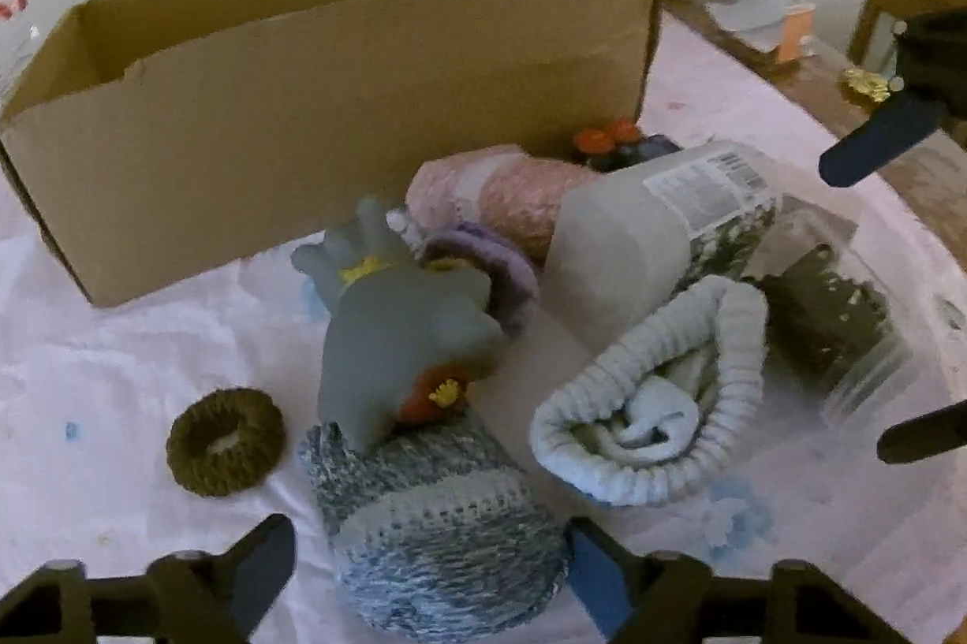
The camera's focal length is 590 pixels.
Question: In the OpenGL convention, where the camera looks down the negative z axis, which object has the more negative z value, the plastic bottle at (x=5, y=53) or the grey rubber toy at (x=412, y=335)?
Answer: the plastic bottle

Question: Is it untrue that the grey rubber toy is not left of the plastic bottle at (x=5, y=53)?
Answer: no

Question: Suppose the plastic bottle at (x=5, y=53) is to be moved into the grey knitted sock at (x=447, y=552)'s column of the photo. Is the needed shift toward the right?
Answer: yes

